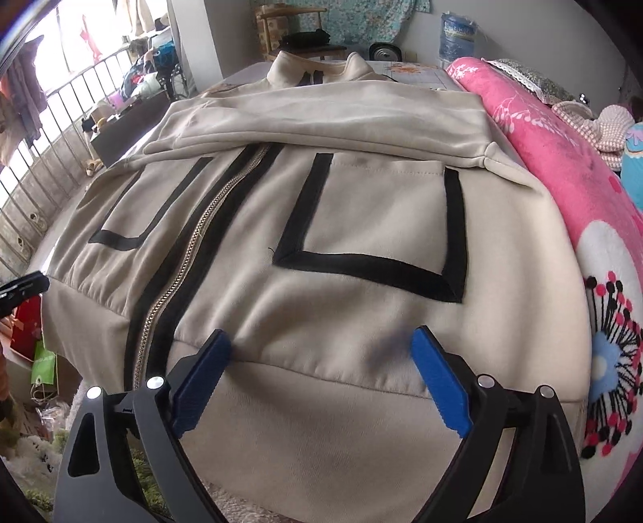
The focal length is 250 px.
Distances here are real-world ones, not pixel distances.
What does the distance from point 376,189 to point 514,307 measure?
4.85 inches

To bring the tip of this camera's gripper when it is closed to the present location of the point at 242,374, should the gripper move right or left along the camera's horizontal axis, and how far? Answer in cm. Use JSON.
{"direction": "left", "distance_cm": 3.8}

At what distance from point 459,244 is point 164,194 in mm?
253

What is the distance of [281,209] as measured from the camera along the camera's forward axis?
0.168 meters

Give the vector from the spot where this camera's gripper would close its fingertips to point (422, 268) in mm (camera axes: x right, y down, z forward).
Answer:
(57, -35, 0)

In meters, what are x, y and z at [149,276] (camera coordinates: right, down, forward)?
(-0.118, 0.007, 0.143)

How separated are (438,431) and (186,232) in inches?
7.82

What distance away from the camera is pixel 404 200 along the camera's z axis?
0.535 feet

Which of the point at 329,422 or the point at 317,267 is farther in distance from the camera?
the point at 317,267

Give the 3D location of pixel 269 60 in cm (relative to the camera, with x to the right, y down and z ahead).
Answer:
(-37.5, -156.1, 136.6)

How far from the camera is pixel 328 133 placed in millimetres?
198

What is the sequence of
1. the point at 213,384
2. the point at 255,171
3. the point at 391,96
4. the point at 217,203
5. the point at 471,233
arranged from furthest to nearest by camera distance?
the point at 391,96, the point at 255,171, the point at 217,203, the point at 471,233, the point at 213,384

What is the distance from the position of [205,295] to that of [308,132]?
165mm

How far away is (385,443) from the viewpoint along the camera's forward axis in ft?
0.279

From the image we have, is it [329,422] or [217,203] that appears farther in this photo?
[217,203]

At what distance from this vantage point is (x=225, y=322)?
0.122 meters

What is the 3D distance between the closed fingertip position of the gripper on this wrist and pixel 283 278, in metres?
0.037

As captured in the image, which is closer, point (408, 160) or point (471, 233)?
point (471, 233)

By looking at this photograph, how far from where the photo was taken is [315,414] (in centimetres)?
9.7

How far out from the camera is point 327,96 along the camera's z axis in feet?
0.849

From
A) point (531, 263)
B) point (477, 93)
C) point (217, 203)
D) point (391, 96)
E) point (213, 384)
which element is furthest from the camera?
point (477, 93)

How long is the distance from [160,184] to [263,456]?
10.14 inches

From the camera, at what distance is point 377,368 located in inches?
4.05

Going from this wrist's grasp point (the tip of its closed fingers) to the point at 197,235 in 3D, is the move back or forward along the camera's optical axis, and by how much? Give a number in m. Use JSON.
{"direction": "forward", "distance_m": 0.031}

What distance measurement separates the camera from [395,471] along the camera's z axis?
77 mm

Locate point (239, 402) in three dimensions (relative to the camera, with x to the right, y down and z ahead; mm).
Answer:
(-38, 66, 102)

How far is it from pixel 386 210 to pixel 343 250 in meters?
0.046
